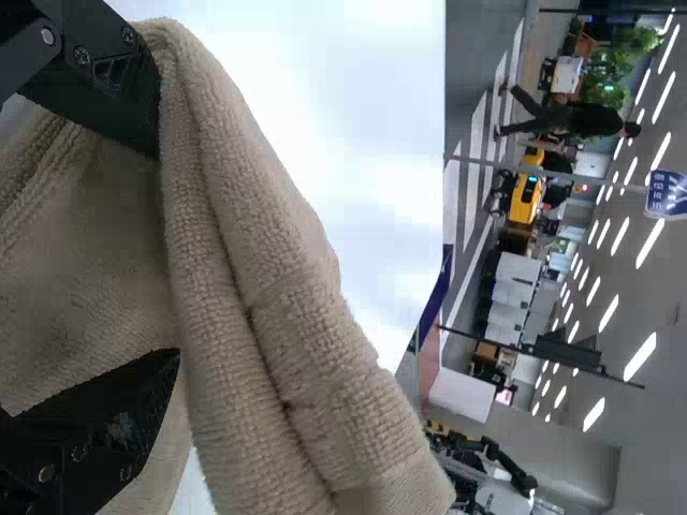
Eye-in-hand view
**Question:** Check whether the distance from the camera to the spot at (596, 385) exceeds 30 feet. Write 1 for yes and 0 for no.
**Answer:** 0

**Question:** distance from camera to the spot at (422, 68)?
**Answer:** About 1.5 feet.

**Question:** How do the spot at (66, 445) and the spot at (638, 209) compare, which is closer to the camera?
**Answer:** Going with the spot at (66, 445).

**Question:** Is the spot at (337, 167) out past 0.65 feet from the camera? Write 1 for yes and 0 for no.
**Answer:** 1

**Question:** How far is the spot at (478, 226) from where the picture was taken?
**Answer:** That's 21.6 feet.

**Question:** Can you estimate how far the spot at (337, 167) is from the spot at (422, 68)?
**Answer:** Roughly 0.6 feet in a straight line.

**Question:** Estimate how far from the lens the spot at (481, 424) is.
**Answer:** Roughly 19.9 feet.

